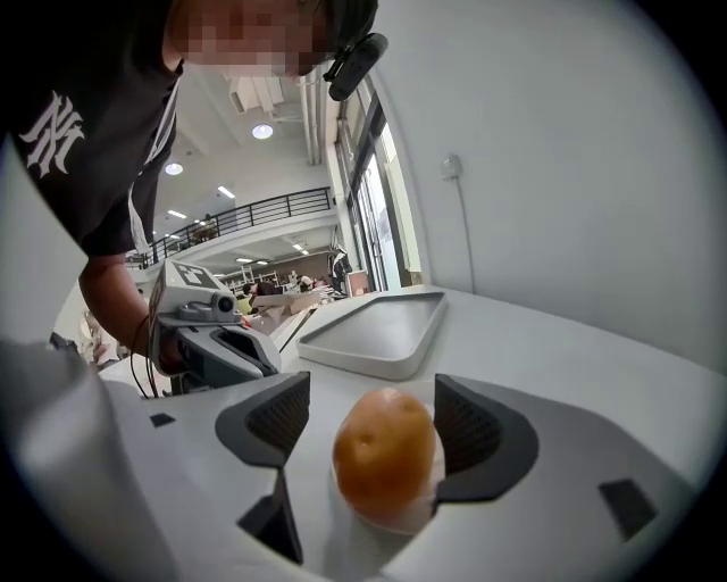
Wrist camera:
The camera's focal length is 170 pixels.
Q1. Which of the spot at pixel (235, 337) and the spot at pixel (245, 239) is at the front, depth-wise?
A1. The nearer one is the spot at pixel (235, 337).

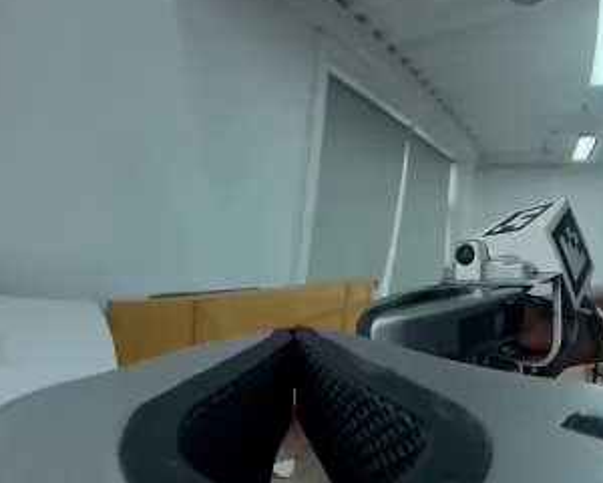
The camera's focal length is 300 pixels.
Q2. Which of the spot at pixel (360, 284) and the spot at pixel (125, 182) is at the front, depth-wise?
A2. The nearer one is the spot at pixel (125, 182).

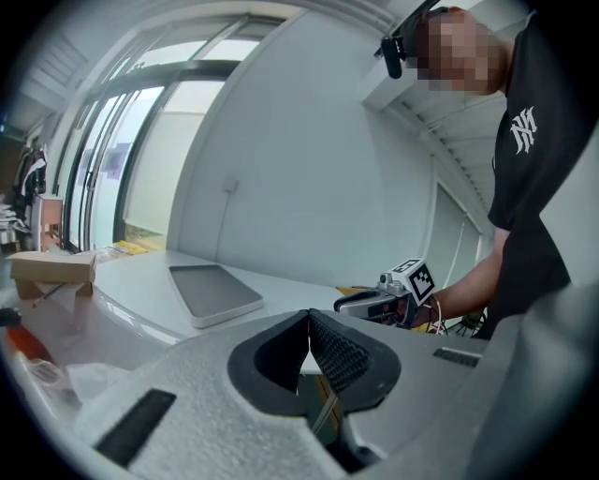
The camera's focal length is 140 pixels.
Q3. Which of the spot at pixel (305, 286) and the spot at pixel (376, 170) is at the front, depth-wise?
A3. The nearer one is the spot at pixel (305, 286).

